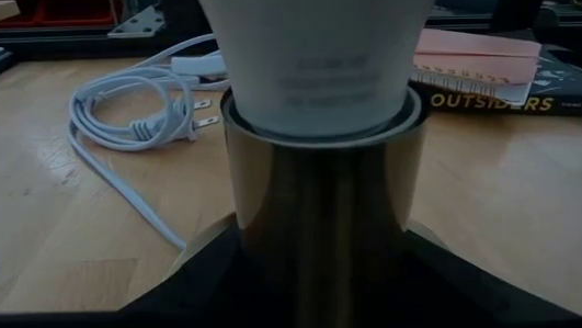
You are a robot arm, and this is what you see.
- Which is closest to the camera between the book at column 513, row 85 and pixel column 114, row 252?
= pixel column 114, row 252
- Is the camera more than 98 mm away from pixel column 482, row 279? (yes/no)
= No
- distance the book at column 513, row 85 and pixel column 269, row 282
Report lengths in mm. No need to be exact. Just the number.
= 230
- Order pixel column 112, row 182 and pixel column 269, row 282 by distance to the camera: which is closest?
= pixel column 269, row 282
